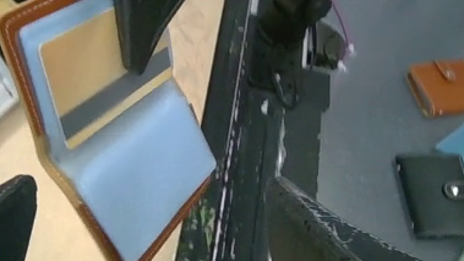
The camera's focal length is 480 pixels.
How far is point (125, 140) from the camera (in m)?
0.25
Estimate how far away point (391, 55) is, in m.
0.70
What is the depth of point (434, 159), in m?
0.59
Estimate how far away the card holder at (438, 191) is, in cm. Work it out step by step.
Real span ≈ 10.2 cm
Edges: (434, 155), (444, 236)
Span in the image = √((444 − 434)² + (236 − 155)²) = 82 px
Distance from the camera = focal length × real span ÷ span in the image = 480 × 10.2 ÷ 82 = 59.7 cm
